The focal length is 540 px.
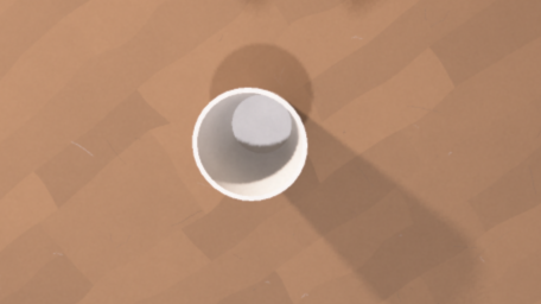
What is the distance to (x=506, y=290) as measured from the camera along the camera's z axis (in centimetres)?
46.8

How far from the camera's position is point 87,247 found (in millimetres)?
495

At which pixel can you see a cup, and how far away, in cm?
(249, 144), 45.4 cm

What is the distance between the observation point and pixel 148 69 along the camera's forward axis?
1.480 ft

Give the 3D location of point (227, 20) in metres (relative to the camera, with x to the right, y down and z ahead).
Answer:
(-0.035, -0.105, 0.436)

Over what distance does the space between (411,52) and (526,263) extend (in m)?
0.20

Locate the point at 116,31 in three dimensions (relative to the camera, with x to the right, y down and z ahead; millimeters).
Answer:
(-126, -99, 446)

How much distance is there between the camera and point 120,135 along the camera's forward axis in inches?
18.39

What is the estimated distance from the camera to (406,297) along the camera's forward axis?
0.48m

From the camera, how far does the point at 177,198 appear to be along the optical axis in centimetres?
47.6

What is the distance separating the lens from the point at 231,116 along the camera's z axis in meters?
0.45

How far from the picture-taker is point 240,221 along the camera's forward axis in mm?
475
